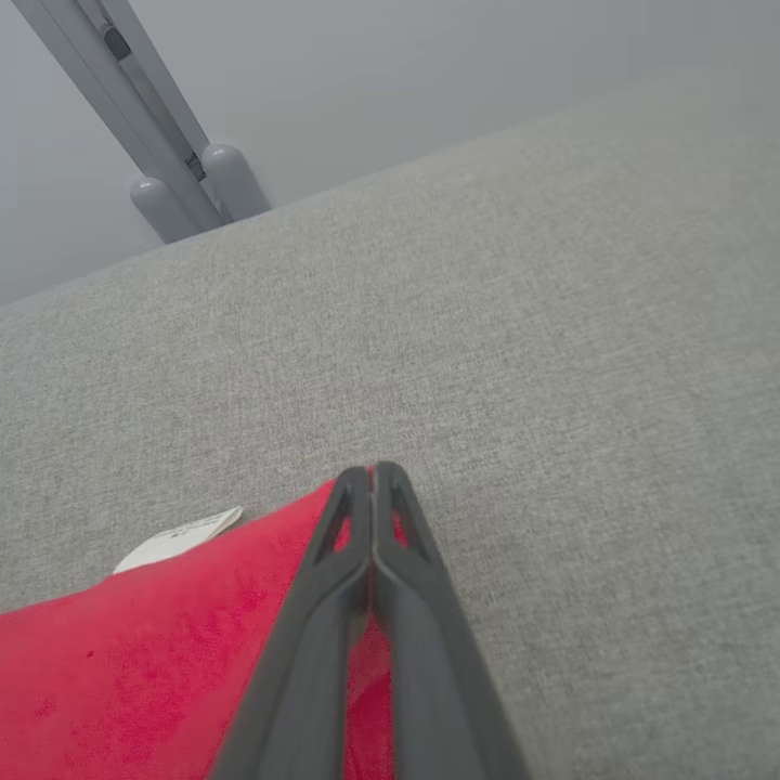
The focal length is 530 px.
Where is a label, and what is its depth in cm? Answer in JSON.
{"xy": [177, 538], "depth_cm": 16.3}
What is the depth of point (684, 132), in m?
0.193
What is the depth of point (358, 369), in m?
0.180
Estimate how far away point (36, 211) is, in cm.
51.8
